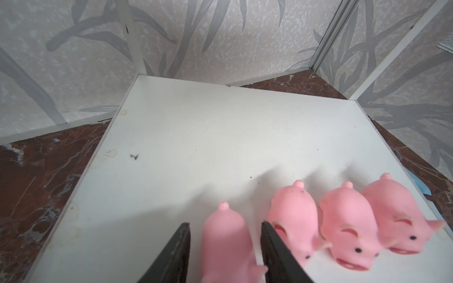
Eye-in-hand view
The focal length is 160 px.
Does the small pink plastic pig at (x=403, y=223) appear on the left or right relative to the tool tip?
right
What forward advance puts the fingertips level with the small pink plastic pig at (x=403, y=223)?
0.009 m
